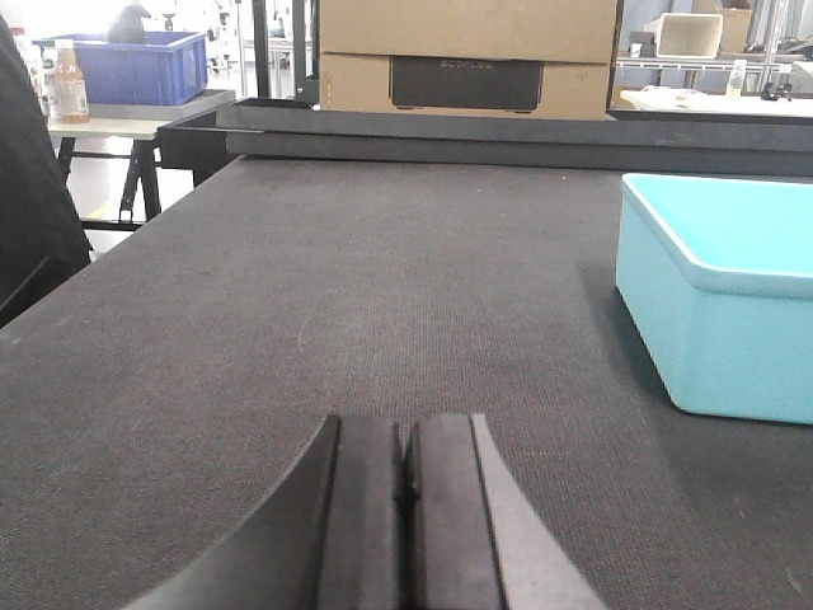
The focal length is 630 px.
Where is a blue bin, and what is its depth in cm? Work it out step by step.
Pixel: (159, 73)
Edges: (132, 45), (132, 103)
Apparent size = 103 - 45 = 58 px
True size ≈ 13.4 cm
Distance from the camera = focal length × true size / apparent size = 630 × 13.4 / 58 = 145.6 cm
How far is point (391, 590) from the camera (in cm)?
7.2
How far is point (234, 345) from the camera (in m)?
0.448
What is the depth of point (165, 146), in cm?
139.3
